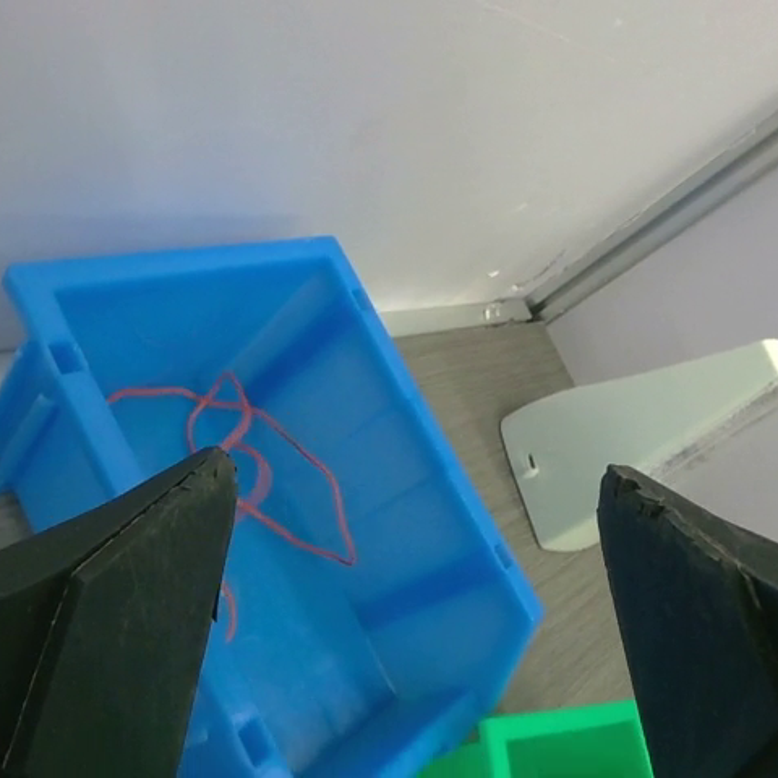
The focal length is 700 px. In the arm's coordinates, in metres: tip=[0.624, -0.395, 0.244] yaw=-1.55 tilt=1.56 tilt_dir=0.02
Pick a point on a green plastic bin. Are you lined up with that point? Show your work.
Green plastic bin: at (574, 741)
Spot straight below the gripper: (92, 702)
Gap right in the image ≈ 0.226 m
Gap up in the image ≈ 0.009 m, ignoring height (the point only appears below the landing spot because of the viewpoint)
Image right, in the arm's axes = (cos(yaw), sin(yaw)) = (cos(-1.55), sin(-1.55)) = (0.021, -1.000)
Image up, in the arm's axes = (-sin(yaw), cos(yaw)) = (1.000, 0.021)
Move = gap right × image right + gap up × image up = 0.226 × (0.021, -1.000) + 0.009 × (1.000, 0.021) = (0.014, -0.226) m
Target = tip + move = (0.624, -0.395) + (0.014, -0.226) = (0.638, -0.621) m
Length of the move = √(0.014² + (-0.226)²) = 0.226 m
Lined up (within 0.02 m)? 0.226 ≥ 0.02, so no
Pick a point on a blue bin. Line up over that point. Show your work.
Blue bin: at (355, 676)
Spot straight below the gripper: (92, 702)
Gap right in the image ≈ 0.122 m
Gap up in the image ≈ 0.033 m
Image right, in the arm's axes = (cos(yaw), sin(yaw)) = (cos(-1.55), sin(-1.55)) = (0.021, -1.000)
Image up, in the arm's axes = (-sin(yaw), cos(yaw)) = (1.000, 0.021)
Move = gap right × image right + gap up × image up = 0.122 × (0.021, -1.000) + 0.033 × (1.000, 0.021) = (0.036, -0.121) m
Target = tip + move = (0.624, -0.395) + (0.036, -0.121) = (0.660, -0.516) m
Length of the move = √(0.036² + (-0.121)²) = 0.126 m
Lined up before the move (within 0.02 m)? 0.126 ≥ 0.02, so no
